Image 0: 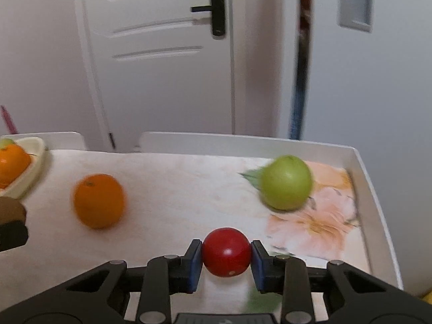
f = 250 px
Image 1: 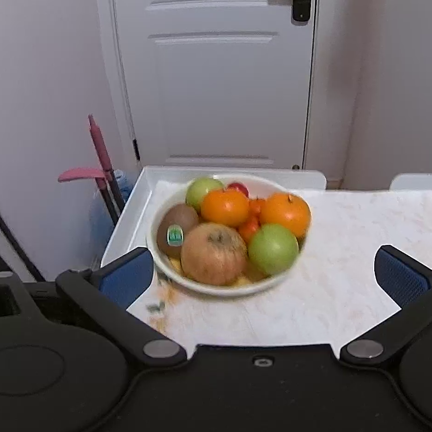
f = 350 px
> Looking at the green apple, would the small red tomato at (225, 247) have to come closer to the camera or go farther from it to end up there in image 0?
farther
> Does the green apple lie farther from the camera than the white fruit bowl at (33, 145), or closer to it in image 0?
closer
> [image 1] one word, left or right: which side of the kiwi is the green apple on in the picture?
right
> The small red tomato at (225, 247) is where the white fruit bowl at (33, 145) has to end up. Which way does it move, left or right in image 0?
right
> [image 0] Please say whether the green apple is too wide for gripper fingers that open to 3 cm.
yes
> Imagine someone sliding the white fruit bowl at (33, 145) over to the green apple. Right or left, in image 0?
right
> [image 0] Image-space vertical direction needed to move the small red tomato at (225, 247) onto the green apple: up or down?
up
